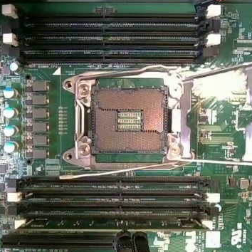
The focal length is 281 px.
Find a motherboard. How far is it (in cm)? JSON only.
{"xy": [240, 223], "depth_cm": 22.4}
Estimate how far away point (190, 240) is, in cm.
22.5
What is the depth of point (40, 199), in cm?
22.2
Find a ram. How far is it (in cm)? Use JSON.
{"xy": [112, 221], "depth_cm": 22.2}
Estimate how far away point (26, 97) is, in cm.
21.9
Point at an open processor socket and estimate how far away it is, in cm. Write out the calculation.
Location: (129, 124)
Opposite edges: (163, 66), (167, 162)
Size in the image = sqrt((167 - 163)**2 + (162 - 66)**2) = 96 px
Actual size ~ 7.4 cm
Distance from the camera = focal length * actual size / size in the image = 281 * 7.4 / 96 = 21.7 cm
